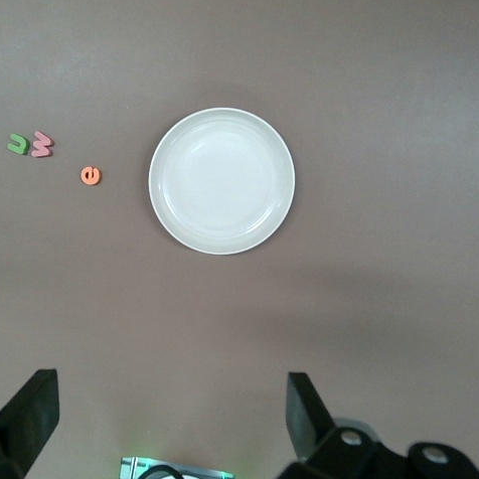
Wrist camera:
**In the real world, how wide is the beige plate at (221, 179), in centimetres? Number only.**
19.9

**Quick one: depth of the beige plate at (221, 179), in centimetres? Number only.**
54.7

